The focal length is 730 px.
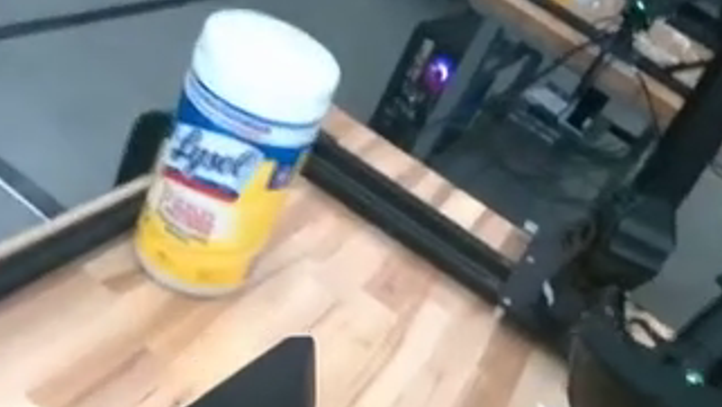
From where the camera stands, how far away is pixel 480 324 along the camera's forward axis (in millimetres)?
740

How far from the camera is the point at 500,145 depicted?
2898mm

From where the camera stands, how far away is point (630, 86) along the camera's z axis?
179.1 centimetres

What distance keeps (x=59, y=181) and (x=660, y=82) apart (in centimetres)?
157.0

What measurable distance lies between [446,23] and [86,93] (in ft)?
3.967

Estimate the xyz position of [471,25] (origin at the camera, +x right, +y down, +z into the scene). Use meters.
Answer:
(0.377, -0.602, 2.502)

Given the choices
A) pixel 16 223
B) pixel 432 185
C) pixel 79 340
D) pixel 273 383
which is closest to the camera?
pixel 273 383

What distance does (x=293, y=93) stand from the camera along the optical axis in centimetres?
51.5

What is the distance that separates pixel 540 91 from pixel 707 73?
2.679 metres

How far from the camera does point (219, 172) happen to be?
0.537 meters

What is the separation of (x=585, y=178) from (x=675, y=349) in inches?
102.34

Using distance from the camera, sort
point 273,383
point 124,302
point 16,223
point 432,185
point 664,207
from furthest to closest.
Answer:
1. point 16,223
2. point 432,185
3. point 664,207
4. point 124,302
5. point 273,383

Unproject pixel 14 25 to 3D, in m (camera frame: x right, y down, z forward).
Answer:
(-1.134, -0.580, 2.449)

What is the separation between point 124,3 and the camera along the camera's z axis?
2908 mm

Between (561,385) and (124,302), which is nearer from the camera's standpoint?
(124,302)

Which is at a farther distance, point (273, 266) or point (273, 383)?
point (273, 266)

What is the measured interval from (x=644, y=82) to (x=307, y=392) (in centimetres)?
188.2

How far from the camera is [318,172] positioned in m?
0.825

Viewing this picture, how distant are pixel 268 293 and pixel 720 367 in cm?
36.9

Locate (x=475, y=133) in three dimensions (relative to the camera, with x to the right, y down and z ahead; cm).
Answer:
(43.6, -26.0, 276.3)

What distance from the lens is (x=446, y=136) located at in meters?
2.293

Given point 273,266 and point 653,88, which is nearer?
point 273,266

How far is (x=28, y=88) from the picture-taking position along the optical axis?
2.206 meters
